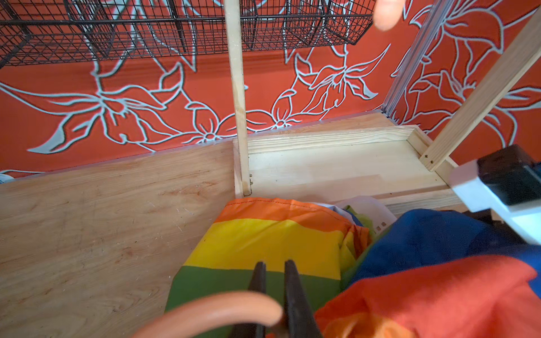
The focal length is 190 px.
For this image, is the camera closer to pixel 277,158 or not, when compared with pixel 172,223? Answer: No.
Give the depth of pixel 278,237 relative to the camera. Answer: 267 mm.
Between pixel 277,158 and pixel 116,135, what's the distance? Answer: 414 mm.
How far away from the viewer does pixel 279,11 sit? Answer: 418 mm.
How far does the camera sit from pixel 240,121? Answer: 300 mm.
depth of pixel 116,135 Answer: 477 mm.
